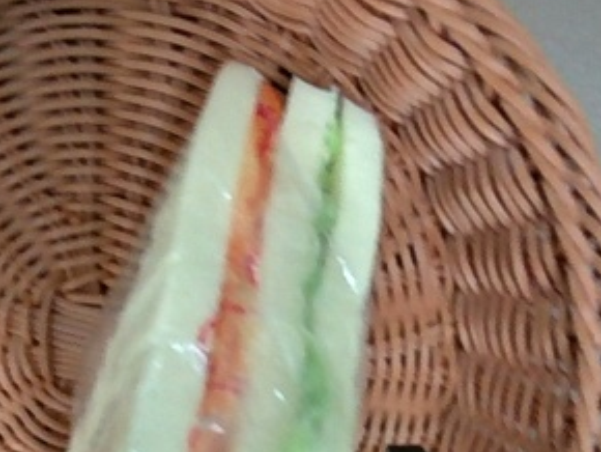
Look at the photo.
[request] In the actual world, the point at <597, 388> is how far from the point at <166, 386>?
[reply] 11 centimeters
[request] Need depth of the sandwich at <241, 407> from the camera.
[reply] 16 centimeters
[request] how far away is the point at <179, 113> from the camera in this shot
[reply] 23 centimeters
